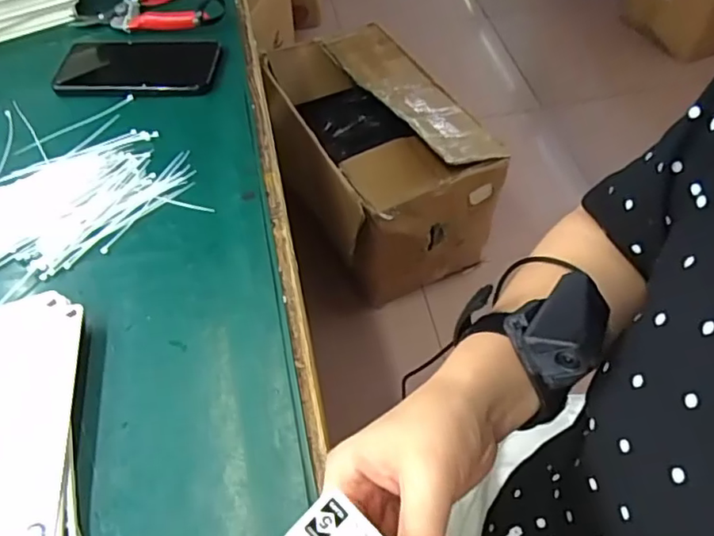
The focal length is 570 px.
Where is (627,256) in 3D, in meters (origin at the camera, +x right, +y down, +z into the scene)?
(0.169, -0.007, 0.373)

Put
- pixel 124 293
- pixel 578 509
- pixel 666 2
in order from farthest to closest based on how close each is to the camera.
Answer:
pixel 666 2
pixel 124 293
pixel 578 509

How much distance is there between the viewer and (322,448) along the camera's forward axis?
33.1 centimetres

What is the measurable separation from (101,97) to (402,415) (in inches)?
16.54

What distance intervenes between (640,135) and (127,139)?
5.752ft

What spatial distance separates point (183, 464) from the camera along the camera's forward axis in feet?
1.08

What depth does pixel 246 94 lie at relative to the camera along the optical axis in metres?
0.52

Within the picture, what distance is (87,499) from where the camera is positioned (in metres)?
0.32

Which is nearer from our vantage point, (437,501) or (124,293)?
(437,501)

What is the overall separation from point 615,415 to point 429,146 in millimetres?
901

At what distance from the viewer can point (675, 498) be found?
0.24m

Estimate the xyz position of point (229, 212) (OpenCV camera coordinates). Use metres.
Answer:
(-0.100, -0.043, 0.442)

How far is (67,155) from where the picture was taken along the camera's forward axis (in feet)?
1.58

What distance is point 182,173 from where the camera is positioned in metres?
0.46

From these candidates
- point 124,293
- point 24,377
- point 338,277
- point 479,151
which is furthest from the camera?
point 338,277

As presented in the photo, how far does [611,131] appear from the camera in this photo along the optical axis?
1819 mm

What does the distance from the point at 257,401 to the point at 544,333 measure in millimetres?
172

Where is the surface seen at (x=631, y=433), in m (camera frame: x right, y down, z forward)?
(0.123, 0.074, 0.267)

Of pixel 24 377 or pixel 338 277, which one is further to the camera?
pixel 338 277

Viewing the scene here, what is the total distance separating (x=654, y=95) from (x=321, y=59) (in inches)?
42.29

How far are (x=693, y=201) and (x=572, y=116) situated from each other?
1.63 meters

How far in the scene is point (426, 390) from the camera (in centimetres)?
29.7

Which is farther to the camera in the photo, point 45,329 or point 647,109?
point 647,109
